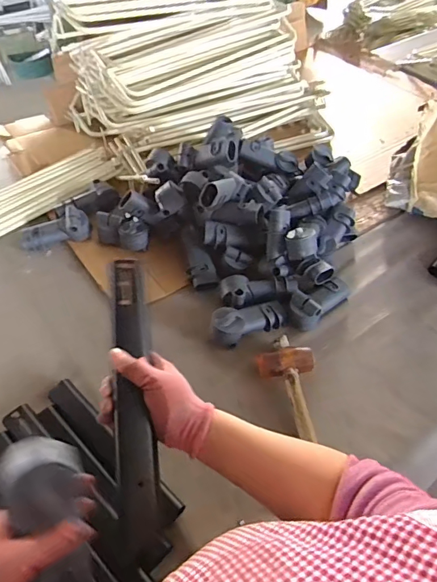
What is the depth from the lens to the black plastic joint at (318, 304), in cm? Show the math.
Edge pixels: (291, 323), (341, 279)
True span parallel to the image plane ≈ 14.2 cm
Span in the image = √((341 - 291)² + (323 - 279)²) = 67 px
Focal length ≈ 450 px
Depth = focal length · true span / span in the image = 450 · 14.2 / 67 = 95.4 cm
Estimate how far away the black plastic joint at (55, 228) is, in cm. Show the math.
Edge pixels: (20, 238), (90, 223)
True span parallel to the image plane ≈ 17.1 cm
Span in the image = √((90 - 20)² + (238 - 223)²) = 72 px
Depth = focal length · true span / span in the image = 450 · 17.1 / 72 = 106.9 cm
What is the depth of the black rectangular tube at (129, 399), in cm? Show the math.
Edge pixels: (127, 260), (138, 559)
True span parallel to the image plane ≈ 34.6 cm
Span in the image = √((138 - 127)² + (559 - 260)²) = 299 px
Depth = focal length · true span / span in the image = 450 · 34.6 / 299 = 52.1 cm
